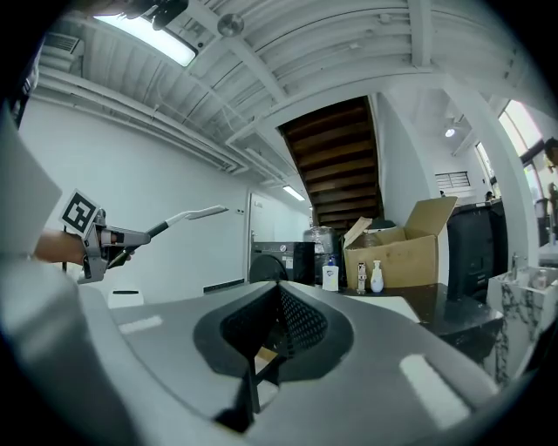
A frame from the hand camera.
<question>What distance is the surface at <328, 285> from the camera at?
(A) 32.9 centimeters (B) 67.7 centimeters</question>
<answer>(B)</answer>
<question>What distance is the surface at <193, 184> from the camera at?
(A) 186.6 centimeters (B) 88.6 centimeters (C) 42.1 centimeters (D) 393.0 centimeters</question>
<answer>(A)</answer>
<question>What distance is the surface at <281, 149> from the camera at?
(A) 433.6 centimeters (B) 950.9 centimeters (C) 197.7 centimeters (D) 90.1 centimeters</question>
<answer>(C)</answer>
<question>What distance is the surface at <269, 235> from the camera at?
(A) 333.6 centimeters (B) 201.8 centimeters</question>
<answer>(A)</answer>
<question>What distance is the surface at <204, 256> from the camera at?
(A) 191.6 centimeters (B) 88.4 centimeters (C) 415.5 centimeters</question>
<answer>(A)</answer>
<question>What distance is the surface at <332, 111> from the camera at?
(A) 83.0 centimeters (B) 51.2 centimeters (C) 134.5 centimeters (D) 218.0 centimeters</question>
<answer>(C)</answer>
